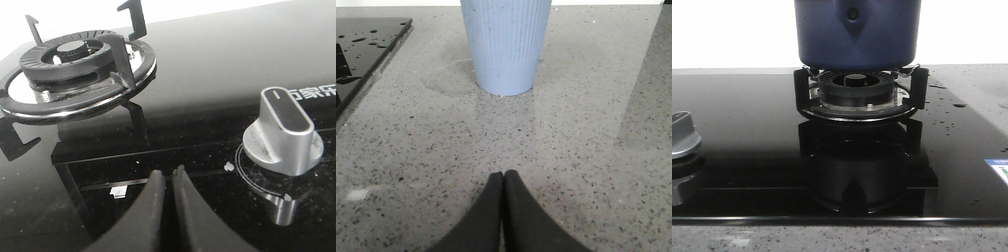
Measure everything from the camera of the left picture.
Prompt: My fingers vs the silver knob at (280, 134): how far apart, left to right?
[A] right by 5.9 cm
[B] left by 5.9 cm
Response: [A] right by 5.9 cm

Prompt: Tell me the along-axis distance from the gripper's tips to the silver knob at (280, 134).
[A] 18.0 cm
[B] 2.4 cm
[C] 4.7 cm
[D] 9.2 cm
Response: [B] 2.4 cm

